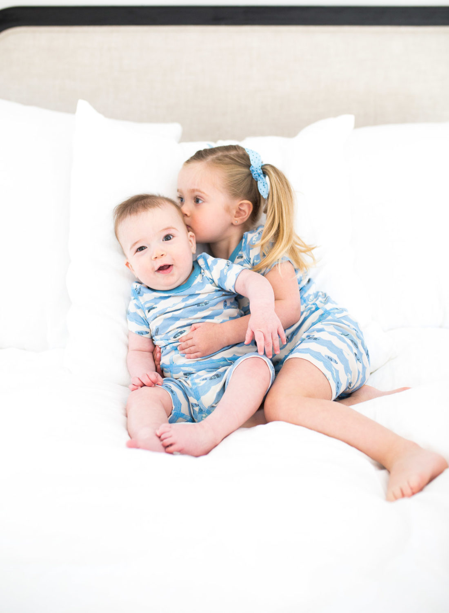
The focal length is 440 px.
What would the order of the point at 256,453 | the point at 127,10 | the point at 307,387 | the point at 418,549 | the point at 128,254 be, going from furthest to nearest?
the point at 127,10 > the point at 128,254 > the point at 307,387 > the point at 256,453 > the point at 418,549

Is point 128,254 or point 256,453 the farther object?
point 128,254

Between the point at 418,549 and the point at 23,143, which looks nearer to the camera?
the point at 418,549

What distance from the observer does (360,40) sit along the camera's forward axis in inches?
61.4

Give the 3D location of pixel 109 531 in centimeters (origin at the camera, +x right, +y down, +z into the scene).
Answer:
(-14, 27, 53)

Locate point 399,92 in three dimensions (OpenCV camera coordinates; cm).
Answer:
(64, -78, 159)

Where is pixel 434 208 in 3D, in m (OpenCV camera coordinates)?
(0.63, -0.29, 1.30)

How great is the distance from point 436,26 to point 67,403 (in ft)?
5.70

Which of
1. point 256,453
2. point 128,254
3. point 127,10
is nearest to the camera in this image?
point 256,453

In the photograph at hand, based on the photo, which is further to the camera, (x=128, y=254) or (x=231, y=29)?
(x=231, y=29)

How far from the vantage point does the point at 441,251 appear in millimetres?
1280

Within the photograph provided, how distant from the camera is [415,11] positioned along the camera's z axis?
155 centimetres

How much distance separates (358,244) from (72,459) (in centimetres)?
100

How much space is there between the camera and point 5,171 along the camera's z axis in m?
1.18

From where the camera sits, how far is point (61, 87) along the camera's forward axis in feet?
5.16

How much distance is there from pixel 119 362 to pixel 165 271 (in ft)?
0.79

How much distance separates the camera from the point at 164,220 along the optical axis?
1042mm

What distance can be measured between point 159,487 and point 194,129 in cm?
136

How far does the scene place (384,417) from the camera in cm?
80

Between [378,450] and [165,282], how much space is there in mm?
589

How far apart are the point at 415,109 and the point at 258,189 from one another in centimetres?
86

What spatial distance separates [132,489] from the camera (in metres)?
0.58

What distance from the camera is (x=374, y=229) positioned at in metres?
1.30
